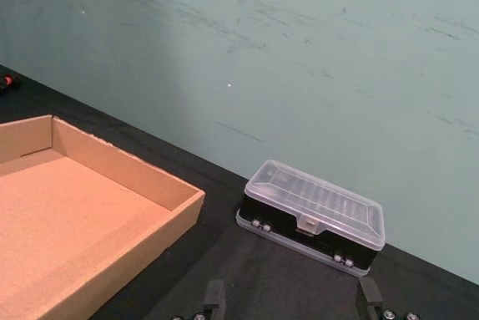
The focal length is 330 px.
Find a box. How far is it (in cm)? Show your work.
Pixel: (305, 213)
Endpoints: (246, 188), (382, 246)
Span in pixels = sqrt((382 - 246)^2 + (246 - 188)^2) = 148 px
Physical span: about 15.2 cm
Depth = focal length * physical span / span in pixels = 330 * 15.2 / 148 = 33.9 cm
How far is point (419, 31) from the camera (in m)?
0.553
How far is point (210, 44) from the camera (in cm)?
68.7
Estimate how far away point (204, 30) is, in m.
0.681
